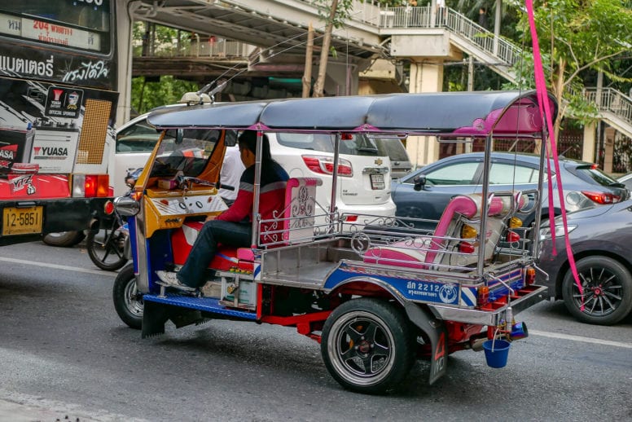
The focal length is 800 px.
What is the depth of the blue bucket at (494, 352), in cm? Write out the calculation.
Edges: (496, 338), (496, 368)
True size ≈ 19.5 cm
Size in the image = 368 - 338 = 30 px
Distance from the camera = focal length * true size / size in the image = 800 * 19.5 / 30 = 520.0 cm
